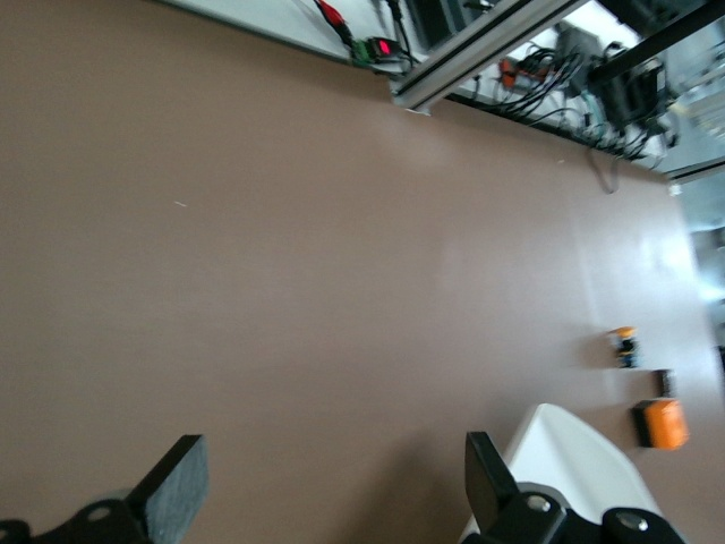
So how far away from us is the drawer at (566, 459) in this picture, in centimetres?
52.6 cm
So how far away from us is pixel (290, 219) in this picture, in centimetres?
45.8 cm
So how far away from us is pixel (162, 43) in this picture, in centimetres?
40.1 cm
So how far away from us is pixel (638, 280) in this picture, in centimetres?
107.2 cm
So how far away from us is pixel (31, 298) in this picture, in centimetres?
30.5 cm
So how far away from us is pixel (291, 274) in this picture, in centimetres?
44.6 cm
